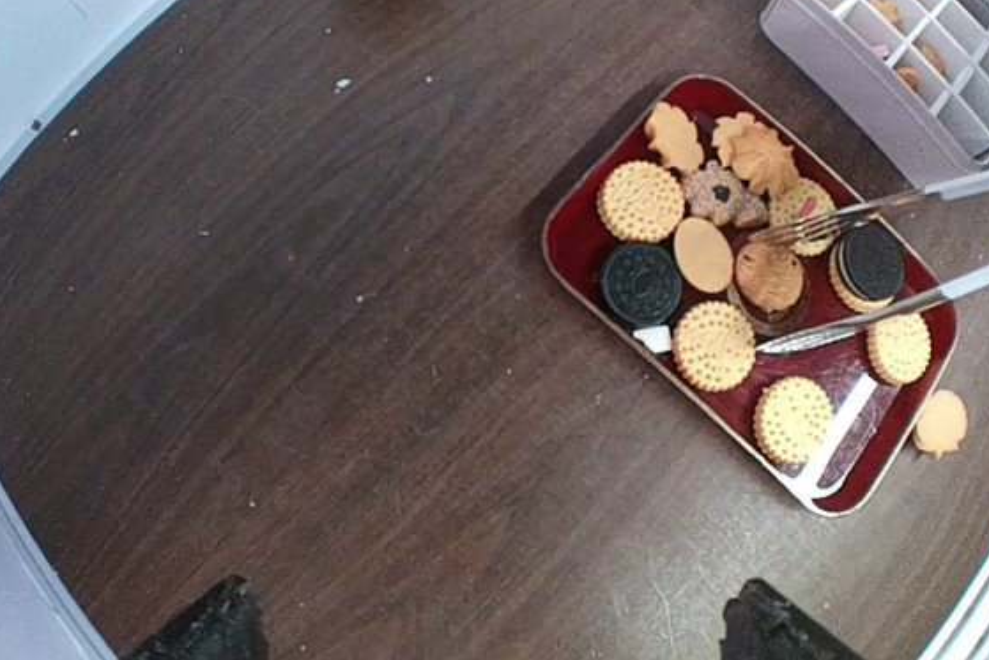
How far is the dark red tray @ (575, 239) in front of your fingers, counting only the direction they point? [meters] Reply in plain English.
Along where the gripper points, the separation between its tips and the dark red tray @ (575, 239) is 0.248 meters.
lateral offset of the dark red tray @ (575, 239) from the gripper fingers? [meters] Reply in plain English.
Relative to the jaws, the side-to-side position of the dark red tray @ (575, 239) is 0.045 meters right.
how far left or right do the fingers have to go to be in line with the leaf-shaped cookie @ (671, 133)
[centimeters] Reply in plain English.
Taken left-right from the claw, the leaf-shaped cookie @ (671, 133) is located 10.0 centimeters right.
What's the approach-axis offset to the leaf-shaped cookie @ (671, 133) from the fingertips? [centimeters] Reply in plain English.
The forward distance from the fingertips along the tool axis to the leaf-shaped cookie @ (671, 133) is 26.8 centimeters.
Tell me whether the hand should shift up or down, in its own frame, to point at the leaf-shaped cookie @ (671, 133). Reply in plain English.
In the gripper's frame, the vertical direction toward the leaf-shaped cookie @ (671, 133) is up.
